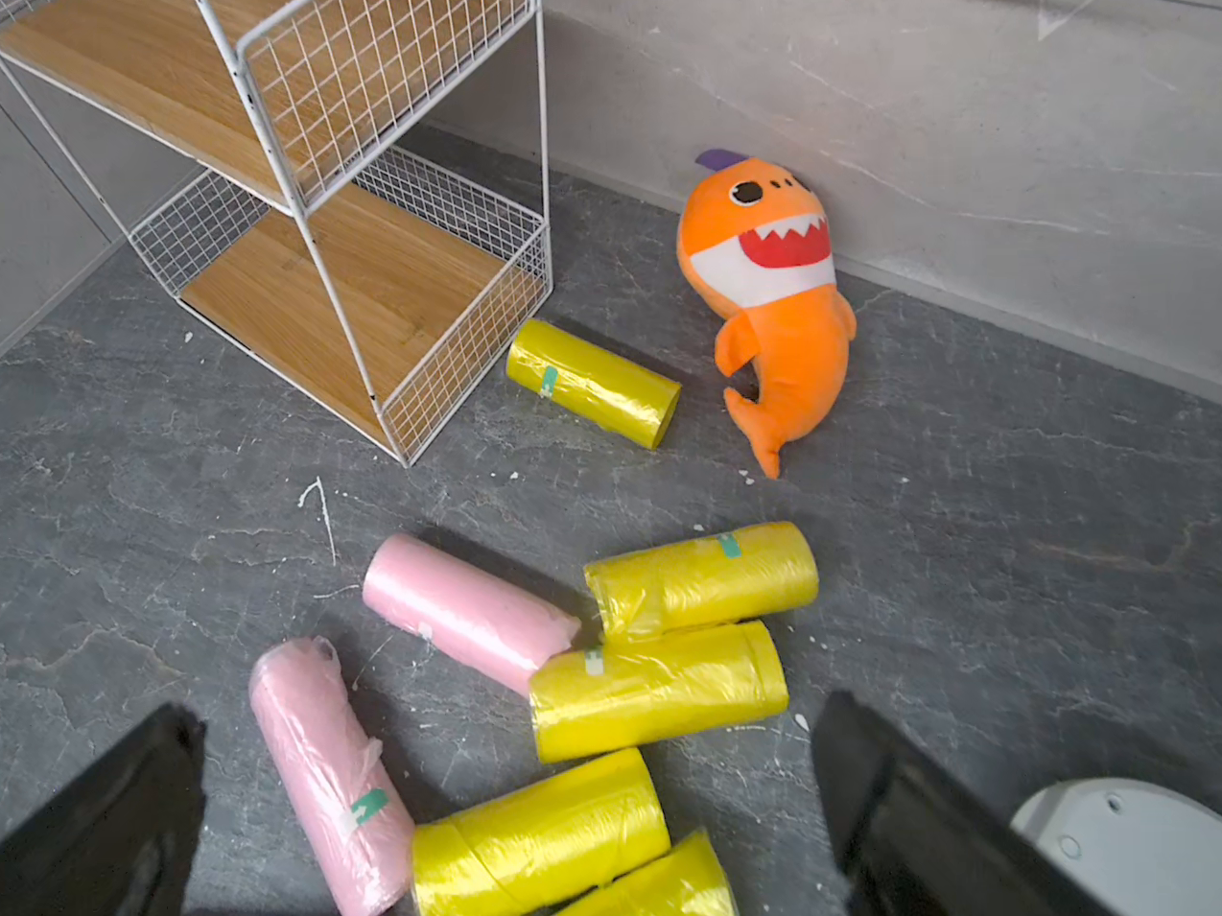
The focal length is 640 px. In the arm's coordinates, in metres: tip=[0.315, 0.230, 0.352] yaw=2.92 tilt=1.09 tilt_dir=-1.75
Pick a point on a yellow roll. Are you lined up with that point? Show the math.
Yellow roll: at (541, 845)
Spot straight below the gripper: (566, 826)
Gap right in the image ≈ -0.013 m
Gap up in the image ≈ -0.008 m
Image right, in the arm's axes = (cos(yaw), sin(yaw)) = (cos(2.92), sin(2.92)) = (-0.976, 0.220)
Image up, in the arm's axes = (-sin(yaw), cos(yaw)) = (-0.220, -0.976)
Move = gap right × image right + gap up × image up = -0.013 × (-0.976, 0.220) + (-0.008) × (-0.220, -0.976) = (0.014, 0.005) m
New position = tip + move = (0.315, 0.230) + (0.014, 0.005) = (0.329, 0.235) m
Length of the move = √(0.014² + 0.005²) = 0.015 m
Lined up (within 0.02 m)? 0.015 < 0.02, so yes
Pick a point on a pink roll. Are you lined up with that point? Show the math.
Pink roll: at (496, 629)
Spot straight below the gripper: (566, 826)
Gap right in the image ≈ -0.040 m
Gap up in the image ≈ 0.091 m
Image right, in the arm's axes = (cos(yaw), sin(yaw)) = (cos(2.92), sin(2.92)) = (-0.976, 0.220)
Image up, in the arm's axes = (-sin(yaw), cos(yaw)) = (-0.220, -0.976)
Move = gap right × image right + gap up × image up = -0.040 × (-0.976, 0.220) + 0.091 × (-0.220, -0.976) = (0.019, -0.098) m
New position = tip + move = (0.315, 0.230) + (0.019, -0.098) = (0.334, 0.132) m
Length of the move = √(0.019² + (-0.098)²) = 0.100 m
Lined up (within 0.02 m)? 0.100 ≥ 0.02, so no
